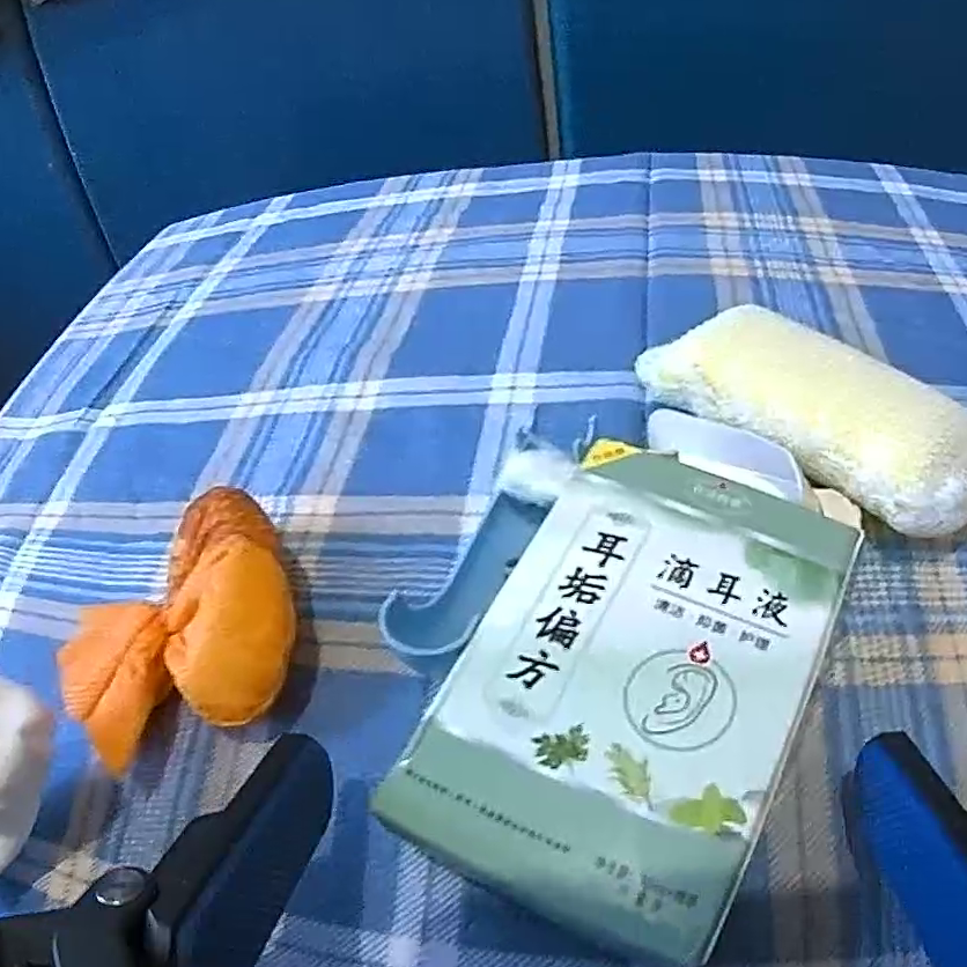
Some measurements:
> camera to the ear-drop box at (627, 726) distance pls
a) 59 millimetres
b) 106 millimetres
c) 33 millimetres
b)
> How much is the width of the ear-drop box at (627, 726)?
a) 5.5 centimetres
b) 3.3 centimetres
a)
